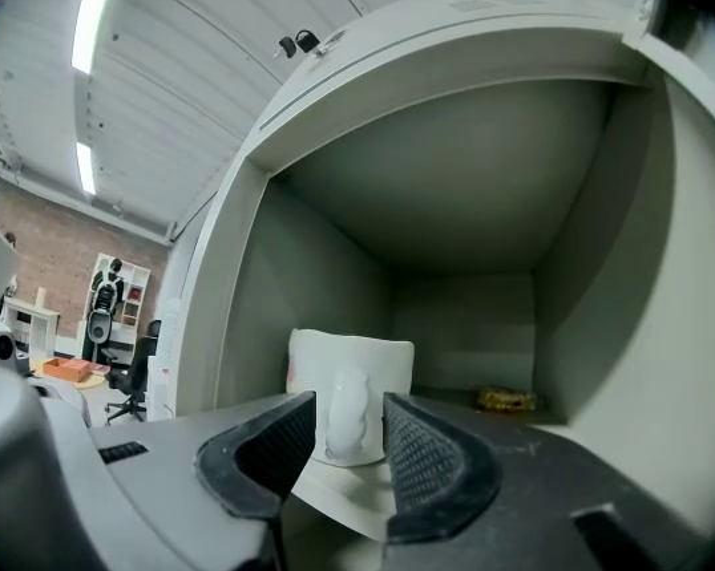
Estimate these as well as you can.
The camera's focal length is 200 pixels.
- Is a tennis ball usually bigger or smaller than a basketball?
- A tennis ball is much smaller than a basketball.
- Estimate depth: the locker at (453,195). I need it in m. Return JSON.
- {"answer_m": 0.18}
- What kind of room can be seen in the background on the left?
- It looks like a workspace with a brick wall, white shelving and strip lights on the ceiling.
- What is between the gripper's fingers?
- The handle of a white mug is between the fingers, though it isn't clear whether they are touching it.
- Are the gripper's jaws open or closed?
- The gripper's jaws are open, with a gap between them.
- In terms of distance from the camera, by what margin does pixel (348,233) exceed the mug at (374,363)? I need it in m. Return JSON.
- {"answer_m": 0.17}
